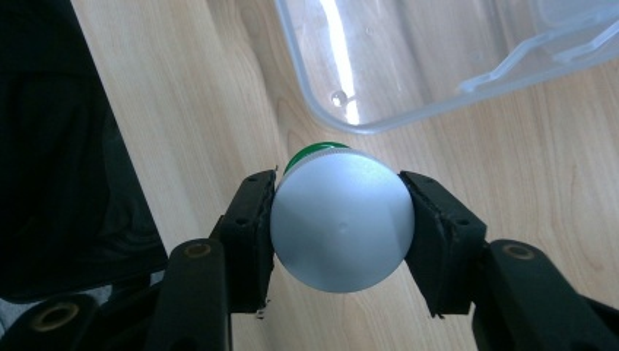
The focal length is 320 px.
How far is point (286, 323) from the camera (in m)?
0.277
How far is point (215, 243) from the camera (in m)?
0.071
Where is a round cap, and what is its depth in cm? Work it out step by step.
Position in the image: (342, 214)
Endpoints: (304, 283), (377, 161)
Span in the image = √((377 - 304)² + (283 - 161)²) = 142 px
True span ≈ 3.9 cm
Distance = focal length · true span / span in the image = 320 · 3.9 / 142 = 8.8 cm
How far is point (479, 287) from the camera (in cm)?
7.1
